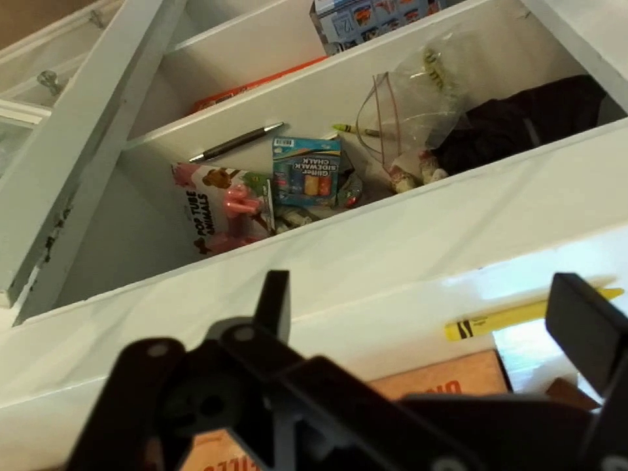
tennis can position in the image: tennis can not found
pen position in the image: (237, 142)
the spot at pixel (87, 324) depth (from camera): 12.5in
